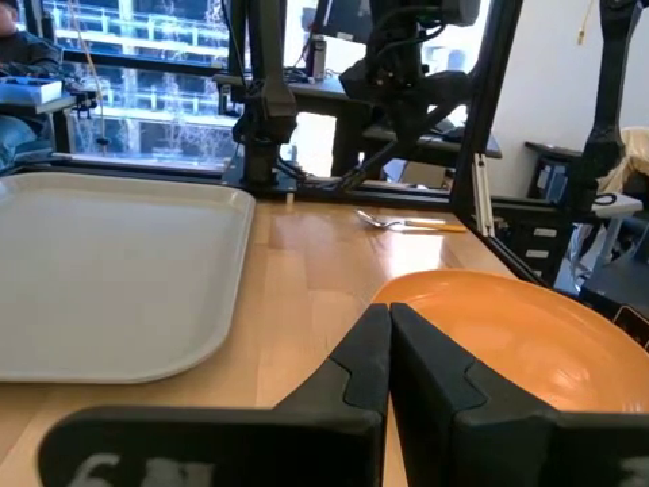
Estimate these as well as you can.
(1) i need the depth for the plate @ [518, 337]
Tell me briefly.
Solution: Looks like 41.3 cm.
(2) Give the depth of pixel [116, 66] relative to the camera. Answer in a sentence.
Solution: I'd estimate 270.0 cm.
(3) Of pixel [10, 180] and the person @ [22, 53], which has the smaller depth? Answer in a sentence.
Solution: Pixel [10, 180] is nearer.
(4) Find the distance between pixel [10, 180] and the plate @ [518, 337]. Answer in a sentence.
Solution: My estimate is 68.1 cm.
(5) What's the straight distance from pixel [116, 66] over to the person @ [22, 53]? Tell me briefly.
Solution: Around 76.7 cm.
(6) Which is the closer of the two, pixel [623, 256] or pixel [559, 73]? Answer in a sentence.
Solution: Pixel [623, 256] is nearer.
